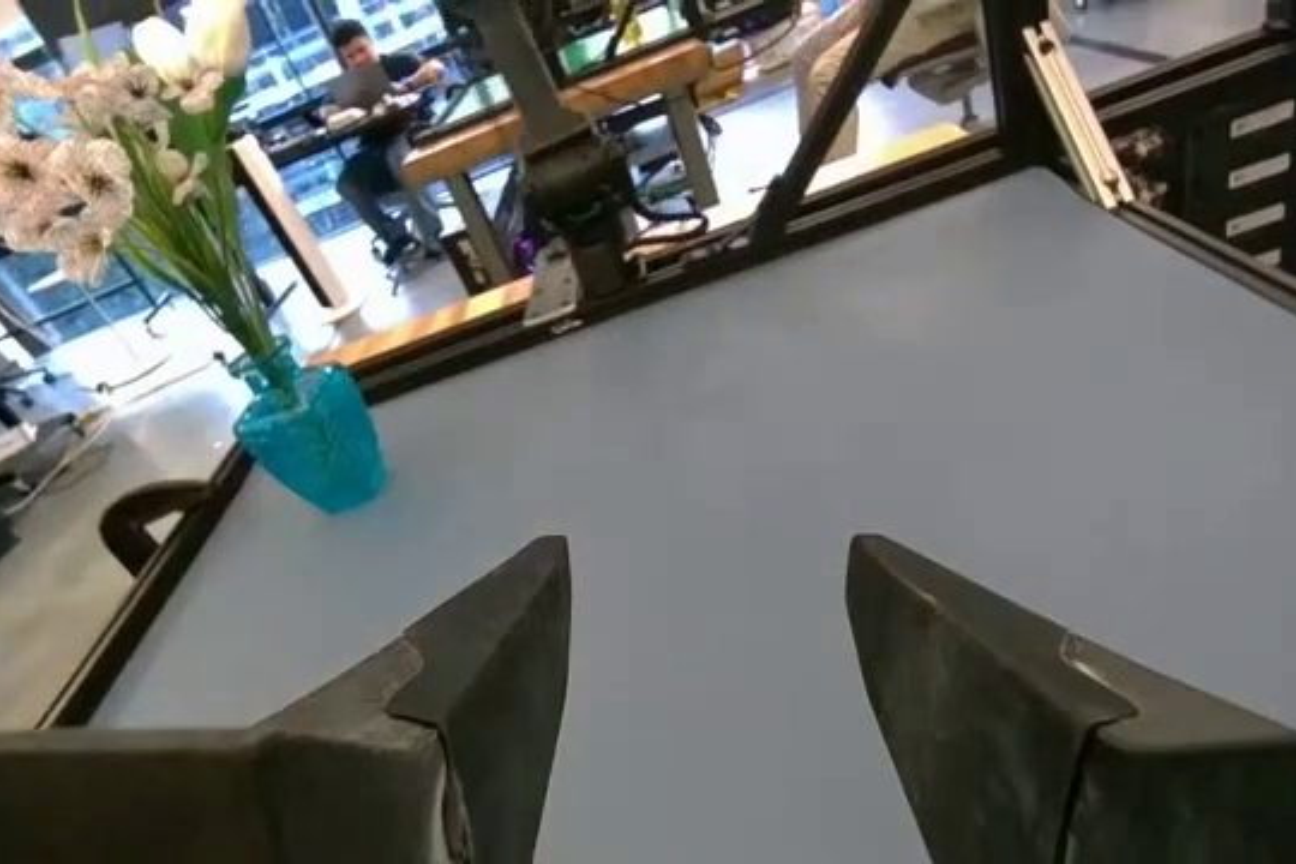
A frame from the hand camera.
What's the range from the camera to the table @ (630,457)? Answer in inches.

roughly 19.8 in

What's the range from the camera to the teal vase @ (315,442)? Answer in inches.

roughly 21.4 in

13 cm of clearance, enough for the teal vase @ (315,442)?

yes

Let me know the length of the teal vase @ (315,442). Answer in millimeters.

roughly 124 mm

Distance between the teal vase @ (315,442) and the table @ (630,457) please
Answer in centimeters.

roughly 22.4 cm

